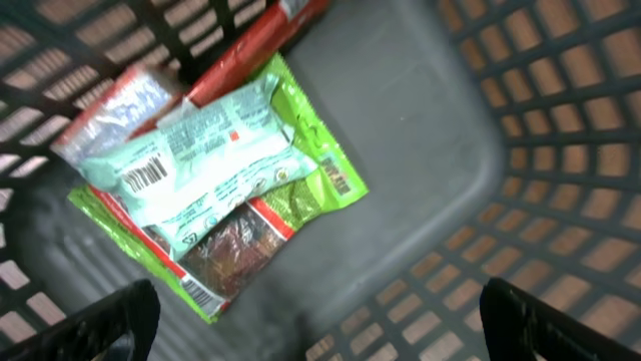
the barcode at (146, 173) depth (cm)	19
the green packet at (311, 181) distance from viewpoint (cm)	26
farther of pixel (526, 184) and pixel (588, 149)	pixel (526, 184)
